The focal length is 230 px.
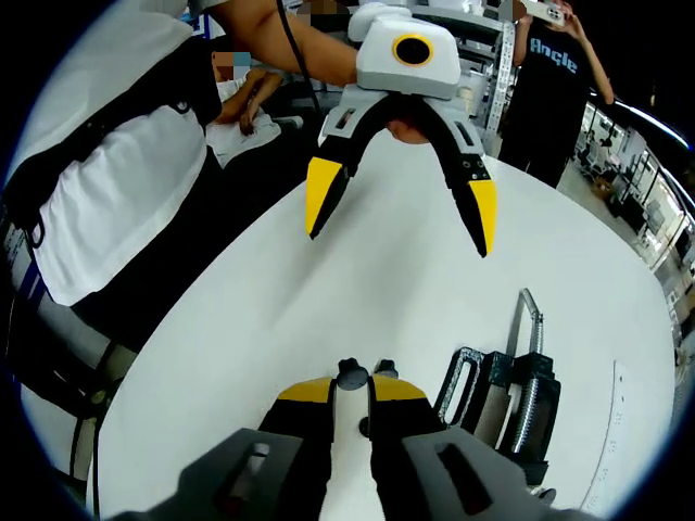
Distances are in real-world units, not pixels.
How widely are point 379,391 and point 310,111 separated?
138.6 centimetres

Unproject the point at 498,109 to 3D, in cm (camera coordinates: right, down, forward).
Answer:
(59.6, -64.2, 61.3)

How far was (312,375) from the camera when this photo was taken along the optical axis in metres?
0.17

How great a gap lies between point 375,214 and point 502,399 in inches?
10.00

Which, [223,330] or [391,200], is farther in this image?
[391,200]

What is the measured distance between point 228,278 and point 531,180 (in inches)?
24.91

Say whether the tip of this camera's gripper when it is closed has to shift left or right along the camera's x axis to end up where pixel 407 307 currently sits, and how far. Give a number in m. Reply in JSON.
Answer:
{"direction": "right", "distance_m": 0.049}

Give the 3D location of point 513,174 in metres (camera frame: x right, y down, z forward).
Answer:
(0.373, -0.216, 0.400)

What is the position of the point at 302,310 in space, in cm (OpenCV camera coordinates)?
(-4.6, 4.1, 20.9)

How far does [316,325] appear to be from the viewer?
0.656ft

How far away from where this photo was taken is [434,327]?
19.6 cm

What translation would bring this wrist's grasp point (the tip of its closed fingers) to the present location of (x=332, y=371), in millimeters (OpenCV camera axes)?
(-19, 23, 48)

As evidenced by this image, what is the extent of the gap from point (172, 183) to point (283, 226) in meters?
0.15

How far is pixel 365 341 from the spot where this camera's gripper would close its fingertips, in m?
0.07

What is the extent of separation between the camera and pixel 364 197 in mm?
318

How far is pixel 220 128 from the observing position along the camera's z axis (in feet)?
2.42

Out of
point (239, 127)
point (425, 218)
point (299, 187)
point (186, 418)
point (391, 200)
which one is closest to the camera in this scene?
point (186, 418)

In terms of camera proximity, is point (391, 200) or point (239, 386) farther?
point (391, 200)

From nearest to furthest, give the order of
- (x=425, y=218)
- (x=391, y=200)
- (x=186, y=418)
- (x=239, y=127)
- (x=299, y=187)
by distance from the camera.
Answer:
(x=186, y=418)
(x=425, y=218)
(x=391, y=200)
(x=299, y=187)
(x=239, y=127)

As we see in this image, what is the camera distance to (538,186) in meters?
0.38

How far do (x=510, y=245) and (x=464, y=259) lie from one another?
0.303 feet

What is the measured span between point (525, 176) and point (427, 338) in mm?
499

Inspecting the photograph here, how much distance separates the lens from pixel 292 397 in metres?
0.08

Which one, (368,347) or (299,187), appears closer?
(368,347)

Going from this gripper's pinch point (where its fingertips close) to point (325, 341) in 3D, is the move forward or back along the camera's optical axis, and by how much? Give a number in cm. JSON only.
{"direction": "forward", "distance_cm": 6.5}

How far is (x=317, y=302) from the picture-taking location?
0.703 ft

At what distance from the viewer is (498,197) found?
1.091 ft
